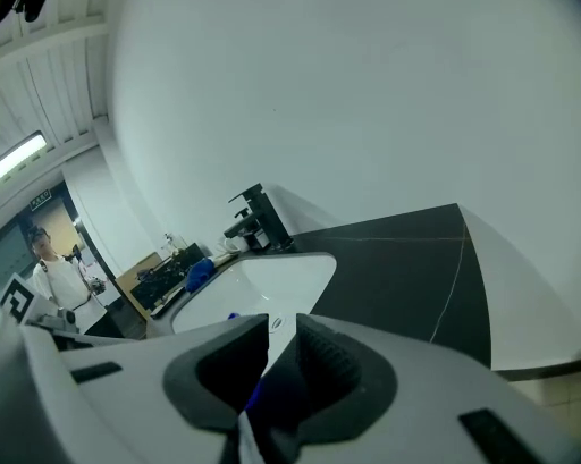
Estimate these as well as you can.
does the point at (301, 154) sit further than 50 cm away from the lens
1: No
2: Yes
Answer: 1
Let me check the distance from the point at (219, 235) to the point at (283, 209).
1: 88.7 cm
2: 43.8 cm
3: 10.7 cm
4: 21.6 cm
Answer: 2
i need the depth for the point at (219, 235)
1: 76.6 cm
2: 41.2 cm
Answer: 1
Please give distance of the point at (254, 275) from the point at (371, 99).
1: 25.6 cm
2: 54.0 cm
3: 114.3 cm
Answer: 2
